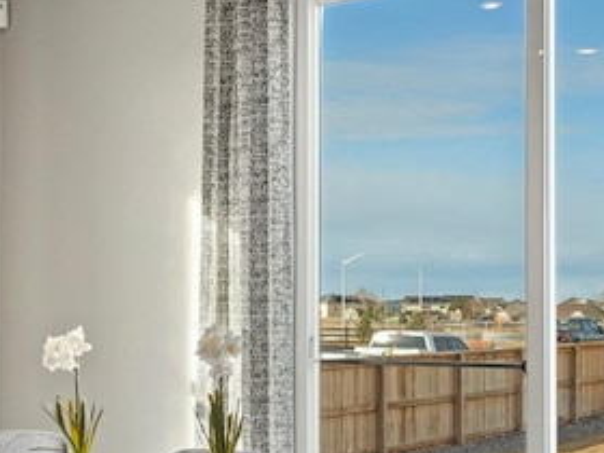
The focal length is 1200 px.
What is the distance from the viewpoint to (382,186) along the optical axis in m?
4.13

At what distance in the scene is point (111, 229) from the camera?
4696 millimetres

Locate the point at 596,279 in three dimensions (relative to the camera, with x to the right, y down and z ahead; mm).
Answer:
(881, 163, 3691)

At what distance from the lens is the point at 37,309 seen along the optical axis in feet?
16.1

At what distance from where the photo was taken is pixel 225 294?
415 cm

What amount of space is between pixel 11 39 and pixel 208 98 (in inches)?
51.1

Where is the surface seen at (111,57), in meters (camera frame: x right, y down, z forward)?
(-0.76, -0.67, 4.74)

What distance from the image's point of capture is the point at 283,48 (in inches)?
163

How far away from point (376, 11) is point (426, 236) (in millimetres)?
803

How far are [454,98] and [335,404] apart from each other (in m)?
1.11

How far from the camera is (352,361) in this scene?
163 inches

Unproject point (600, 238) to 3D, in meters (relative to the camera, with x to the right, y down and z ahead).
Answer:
(0.89, 0.04, 3.69)

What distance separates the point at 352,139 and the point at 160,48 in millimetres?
883

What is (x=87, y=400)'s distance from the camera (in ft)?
15.5

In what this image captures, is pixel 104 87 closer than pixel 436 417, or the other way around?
pixel 436 417

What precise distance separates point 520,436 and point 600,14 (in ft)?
4.29

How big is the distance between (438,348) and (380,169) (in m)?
0.65

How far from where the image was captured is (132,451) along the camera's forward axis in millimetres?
4540

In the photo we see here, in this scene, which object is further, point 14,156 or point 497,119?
point 14,156

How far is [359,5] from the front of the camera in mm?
4256

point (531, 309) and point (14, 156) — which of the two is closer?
point (531, 309)
